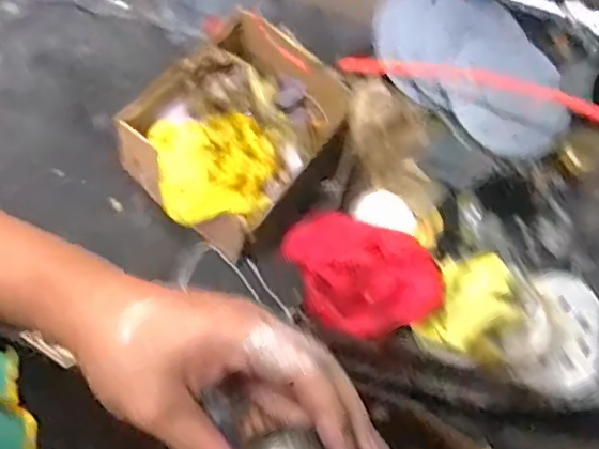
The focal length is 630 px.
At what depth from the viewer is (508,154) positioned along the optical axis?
72.0cm

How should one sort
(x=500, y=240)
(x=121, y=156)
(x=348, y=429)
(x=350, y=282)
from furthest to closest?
1. (x=121, y=156)
2. (x=500, y=240)
3. (x=350, y=282)
4. (x=348, y=429)

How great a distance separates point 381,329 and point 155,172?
2.723 feet

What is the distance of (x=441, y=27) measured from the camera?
2.496 feet

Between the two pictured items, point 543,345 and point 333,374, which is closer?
point 333,374

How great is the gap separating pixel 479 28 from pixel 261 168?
647mm

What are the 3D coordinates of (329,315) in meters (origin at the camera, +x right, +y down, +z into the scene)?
(0.030, 0.090, 0.621)

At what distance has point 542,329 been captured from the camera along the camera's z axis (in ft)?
2.13

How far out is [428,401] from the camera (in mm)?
1255

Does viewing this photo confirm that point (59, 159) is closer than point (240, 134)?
No

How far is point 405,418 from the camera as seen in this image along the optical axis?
1.27 metres

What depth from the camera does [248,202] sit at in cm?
123.5

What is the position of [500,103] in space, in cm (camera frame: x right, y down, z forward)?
(22.2, -13.4, 70.0)

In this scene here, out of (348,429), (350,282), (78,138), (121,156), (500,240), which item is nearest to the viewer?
(348,429)

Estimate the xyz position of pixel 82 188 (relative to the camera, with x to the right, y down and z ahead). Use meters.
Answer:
(-0.494, -0.082, 1.442)

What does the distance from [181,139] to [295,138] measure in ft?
0.88

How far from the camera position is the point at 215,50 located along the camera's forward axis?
1389 mm

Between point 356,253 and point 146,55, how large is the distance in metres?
1.10

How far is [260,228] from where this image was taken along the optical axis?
121.6 centimetres

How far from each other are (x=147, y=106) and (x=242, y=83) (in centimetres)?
21.8

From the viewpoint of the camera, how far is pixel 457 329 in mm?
618

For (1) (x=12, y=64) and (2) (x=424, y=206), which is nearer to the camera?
(2) (x=424, y=206)

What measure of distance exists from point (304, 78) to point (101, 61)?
0.50m
